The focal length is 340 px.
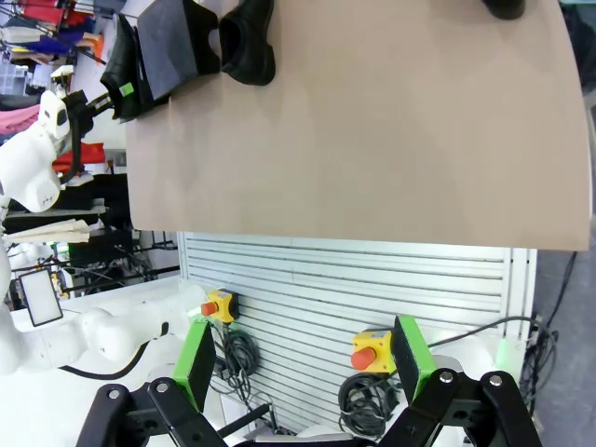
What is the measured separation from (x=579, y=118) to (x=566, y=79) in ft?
0.171

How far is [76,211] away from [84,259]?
1.103 m

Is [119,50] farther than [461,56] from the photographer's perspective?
Yes

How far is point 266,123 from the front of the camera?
2.019 ft

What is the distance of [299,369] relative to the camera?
84.3 cm

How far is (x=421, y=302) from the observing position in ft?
1.994

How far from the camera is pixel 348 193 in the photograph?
20.65 inches

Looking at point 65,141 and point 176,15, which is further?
point 176,15

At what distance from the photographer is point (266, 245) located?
0.855 meters

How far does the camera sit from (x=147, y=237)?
3.195 metres

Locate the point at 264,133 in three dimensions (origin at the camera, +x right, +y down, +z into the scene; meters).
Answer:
(-0.062, -0.183, 0.621)

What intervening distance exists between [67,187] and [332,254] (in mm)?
1746

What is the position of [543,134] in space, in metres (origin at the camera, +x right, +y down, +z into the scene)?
(0.306, -0.119, 0.328)

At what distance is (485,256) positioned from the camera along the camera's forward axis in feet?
1.709

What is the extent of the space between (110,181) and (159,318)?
1.432m

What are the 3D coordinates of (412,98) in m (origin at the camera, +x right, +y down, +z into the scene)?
(0.163, -0.187, 0.435)

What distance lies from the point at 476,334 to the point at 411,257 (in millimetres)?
194

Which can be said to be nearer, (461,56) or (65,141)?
(461,56)

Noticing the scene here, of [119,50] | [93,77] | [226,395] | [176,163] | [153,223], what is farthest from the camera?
[93,77]

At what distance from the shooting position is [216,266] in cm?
100.8

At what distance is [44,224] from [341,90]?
1.970 meters

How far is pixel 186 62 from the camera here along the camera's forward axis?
0.642 metres

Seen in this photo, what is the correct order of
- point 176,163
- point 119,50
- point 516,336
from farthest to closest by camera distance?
point 176,163
point 119,50
point 516,336
